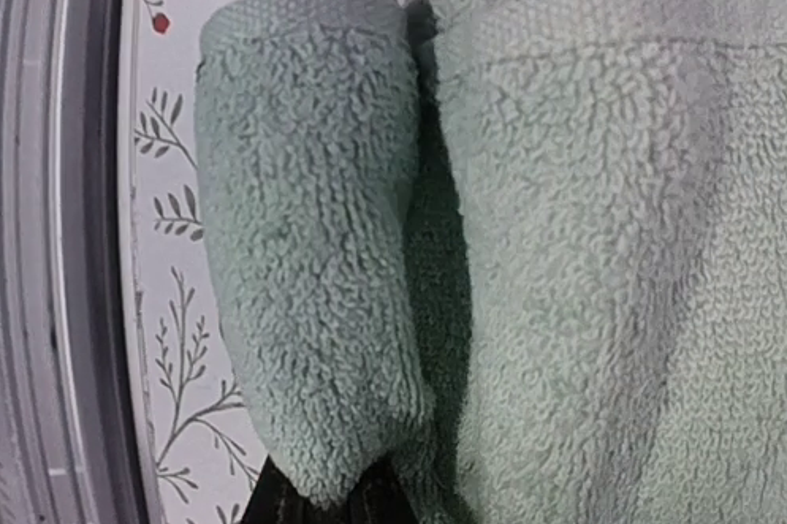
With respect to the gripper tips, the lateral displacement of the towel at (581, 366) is 29 mm to the right.
